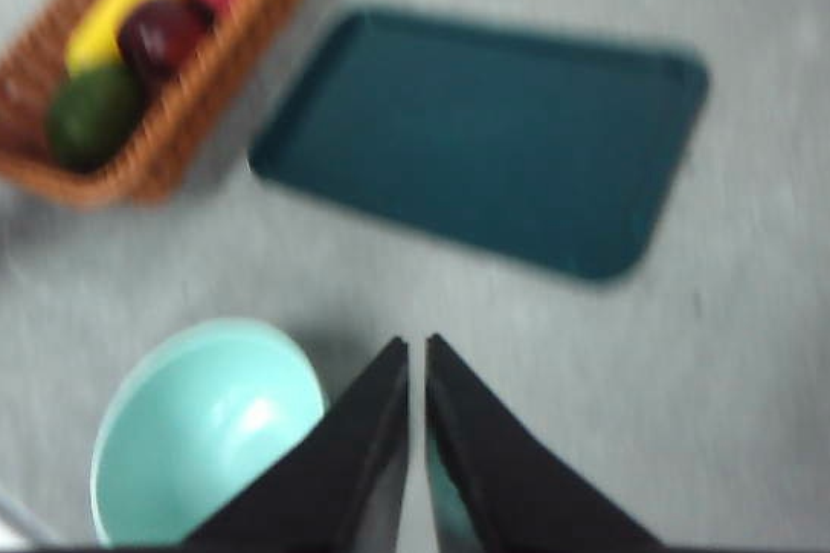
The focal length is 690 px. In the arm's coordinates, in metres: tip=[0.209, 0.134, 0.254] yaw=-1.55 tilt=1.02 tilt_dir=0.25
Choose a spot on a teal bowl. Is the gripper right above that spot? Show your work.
Teal bowl: at (206, 430)
Where the gripper would land: (593, 549)
Offset right in the picture ≈ -0.195 m
Offset up in the picture ≈ 0.063 m
Picture right, in the arm's axes = (cos(yaw), sin(yaw)) = (cos(-1.55), sin(-1.55)) = (0.021, -1.000)
Picture up, in the arm's axes = (-sin(yaw), cos(yaw)) = (1.000, 0.021)
Move = offset right · picture right + offset up · picture up = -0.195 · (0.021, -1.000) + 0.063 · (1.000, 0.021) = (0.059, 0.196) m
Target = tip + move = (0.209, 0.134) + (0.059, 0.196) = (0.268, 0.330) m
Distance to move = √(0.059² + 0.196²) = 0.205 m
Lined up (within 0.02 m)? 0.205 ≥ 0.02, so no
